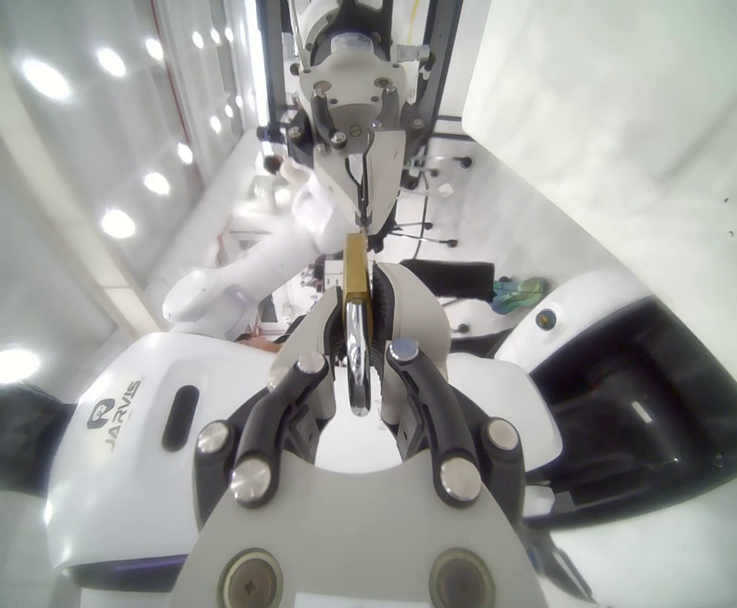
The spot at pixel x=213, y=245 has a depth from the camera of 4.13 m.
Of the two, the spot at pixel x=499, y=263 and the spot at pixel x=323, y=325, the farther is the spot at pixel x=499, y=263.
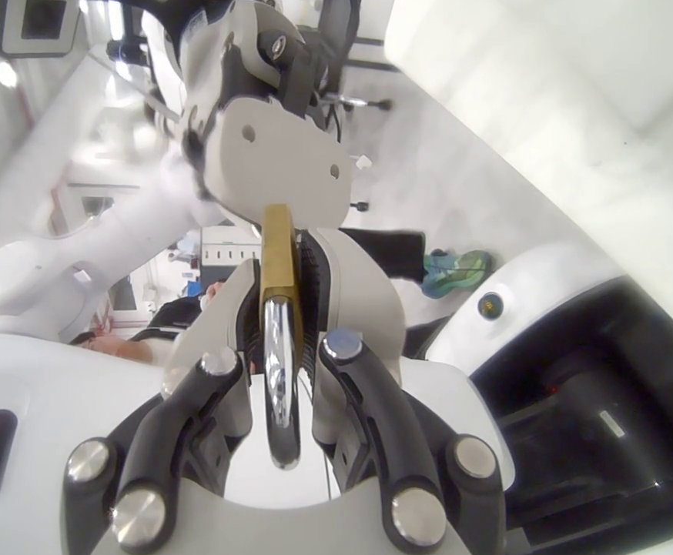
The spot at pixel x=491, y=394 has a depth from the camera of 0.75 m.
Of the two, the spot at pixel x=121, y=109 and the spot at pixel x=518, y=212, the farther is the spot at pixel x=121, y=109.
